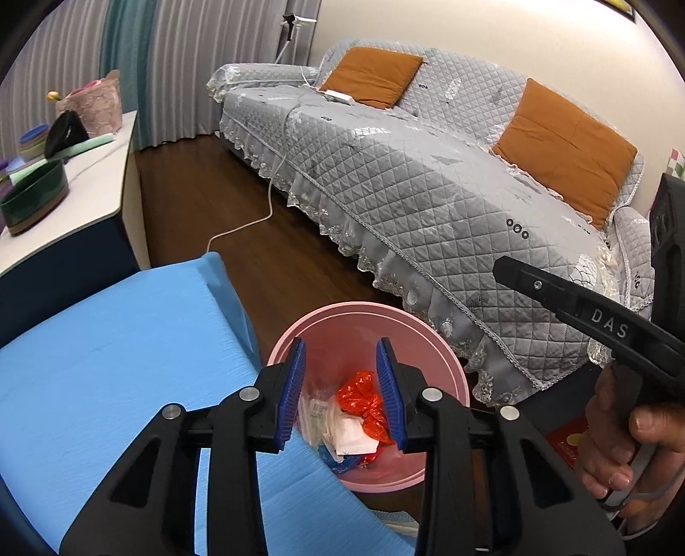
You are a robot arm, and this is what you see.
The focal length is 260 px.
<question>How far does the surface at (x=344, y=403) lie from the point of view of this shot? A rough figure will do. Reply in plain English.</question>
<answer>In this image, the depth of the surface at (x=344, y=403) is roughly 0.41m.</answer>
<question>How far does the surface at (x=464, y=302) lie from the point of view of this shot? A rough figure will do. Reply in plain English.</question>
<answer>In this image, the depth of the surface at (x=464, y=302) is roughly 0.51m.</answer>
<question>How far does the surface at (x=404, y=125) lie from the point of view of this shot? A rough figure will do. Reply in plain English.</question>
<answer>In this image, the depth of the surface at (x=404, y=125) is roughly 0.78m.</answer>
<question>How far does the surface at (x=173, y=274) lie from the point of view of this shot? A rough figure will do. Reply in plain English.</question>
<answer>In this image, the depth of the surface at (x=173, y=274) is roughly 0.29m.</answer>
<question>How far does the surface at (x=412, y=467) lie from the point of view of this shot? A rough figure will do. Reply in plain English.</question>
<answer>In this image, the depth of the surface at (x=412, y=467) is roughly 0.26m.</answer>
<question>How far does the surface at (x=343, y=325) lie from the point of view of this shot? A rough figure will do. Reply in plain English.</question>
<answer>In this image, the depth of the surface at (x=343, y=325) is roughly 0.37m.</answer>
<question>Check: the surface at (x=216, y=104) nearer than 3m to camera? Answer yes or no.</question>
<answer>Yes.</answer>
